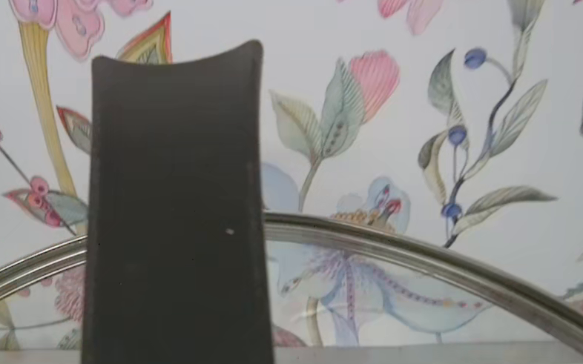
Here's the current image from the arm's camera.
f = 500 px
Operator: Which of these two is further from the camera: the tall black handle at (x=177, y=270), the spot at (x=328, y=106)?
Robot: the spot at (x=328, y=106)
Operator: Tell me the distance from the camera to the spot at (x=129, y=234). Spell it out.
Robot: eight centimetres
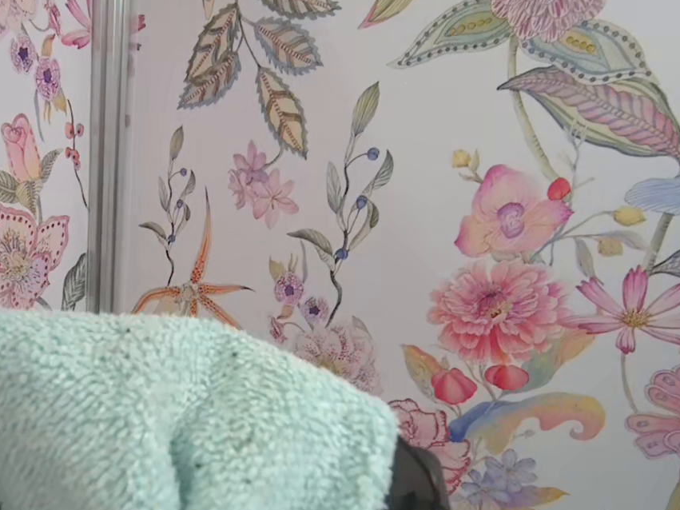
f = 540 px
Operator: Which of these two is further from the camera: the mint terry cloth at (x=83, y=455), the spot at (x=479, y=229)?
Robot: the spot at (x=479, y=229)
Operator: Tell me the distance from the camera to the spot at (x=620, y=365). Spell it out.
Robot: sixty centimetres
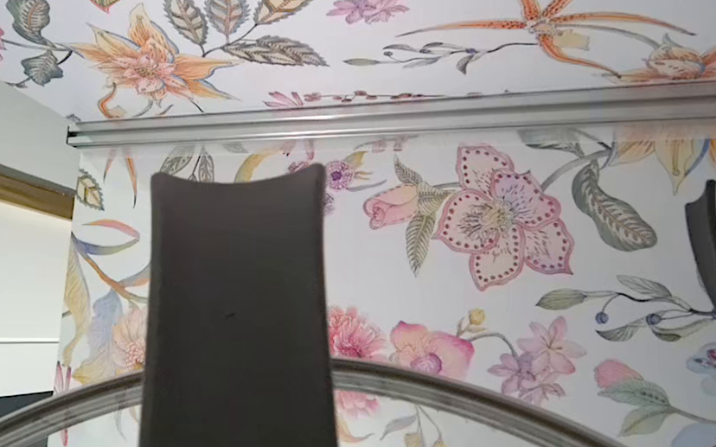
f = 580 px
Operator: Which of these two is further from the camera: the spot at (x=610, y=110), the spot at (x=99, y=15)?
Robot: the spot at (x=610, y=110)
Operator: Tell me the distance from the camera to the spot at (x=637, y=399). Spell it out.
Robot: sixty-nine centimetres
